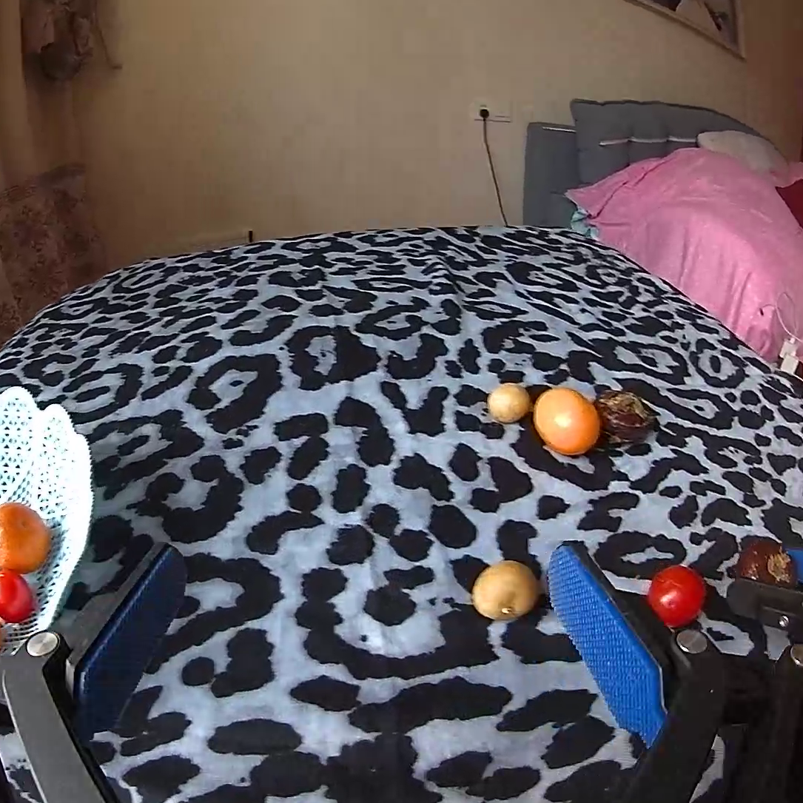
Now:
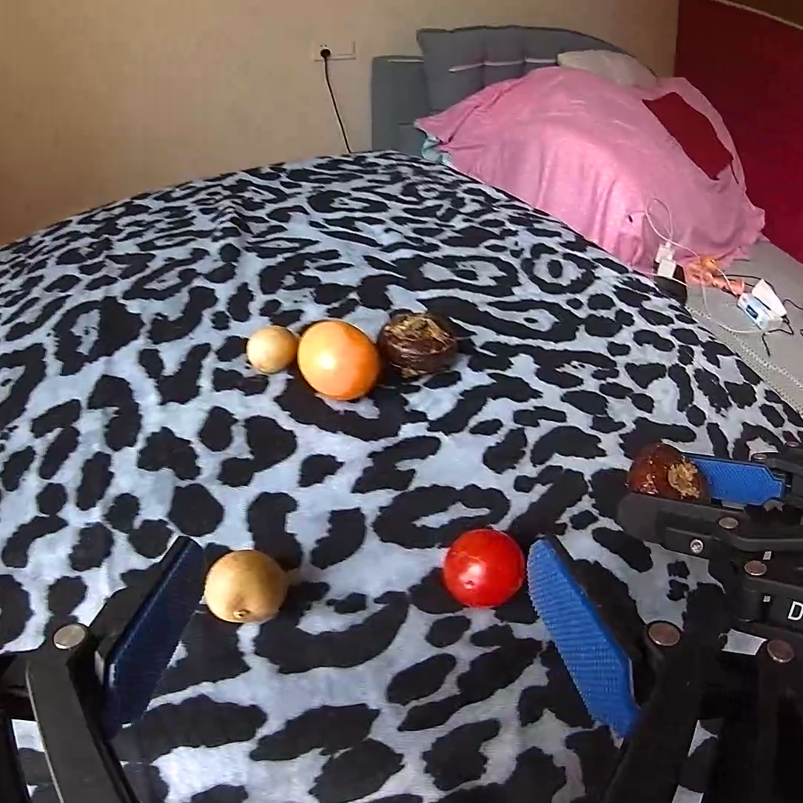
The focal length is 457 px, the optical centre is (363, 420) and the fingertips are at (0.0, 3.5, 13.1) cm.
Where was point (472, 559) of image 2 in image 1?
[675, 586]
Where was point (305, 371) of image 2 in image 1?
[540, 427]
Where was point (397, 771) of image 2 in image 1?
[608, 741]
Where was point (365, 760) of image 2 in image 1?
[584, 732]
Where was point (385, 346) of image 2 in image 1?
[602, 416]
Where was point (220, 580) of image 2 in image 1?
[495, 583]
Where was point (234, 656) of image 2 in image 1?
[486, 647]
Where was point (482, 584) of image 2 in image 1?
[679, 606]
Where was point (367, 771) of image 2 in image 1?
[586, 741]
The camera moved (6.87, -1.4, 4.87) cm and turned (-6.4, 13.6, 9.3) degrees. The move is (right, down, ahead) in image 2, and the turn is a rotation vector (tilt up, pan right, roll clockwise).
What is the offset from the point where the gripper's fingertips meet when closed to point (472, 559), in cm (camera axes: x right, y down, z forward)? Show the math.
Match in image 1: (675, 586)
Lens distortion: too large to triangulate
Depth ≈ 15.0 cm
Right of the camera ≈ 3.7 cm
Down from the camera ≈ 4.8 cm
From the fingertips = (right, down, depth) - fingertips = (3.7, 4.8, 15.0) - (0.0, 3.5, 13.1) = (3.7, 1.3, 1.9) cm
Between the fingers? maybe
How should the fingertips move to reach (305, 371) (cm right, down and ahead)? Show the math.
Match in image 1: (540, 427)
Lens distortion: too large to triangulate
Depth ≈ 21.9 cm
Right of the camera = (x - centre x) × depth / focal length = (305 - 363) × 21.9 / 457 = -2.8 cm
Down from the camera = (y - centre y) × depth / focal length = (371 - 420) × 21.9 / 457 = -2.3 cm
From the fingertips = (right, down, depth) - fingertips = (-2.8, -2.3, 21.9) - (0.0, 3.5, 13.1) = (-2.8, -5.8, 8.8) cm
Between the fingers? no
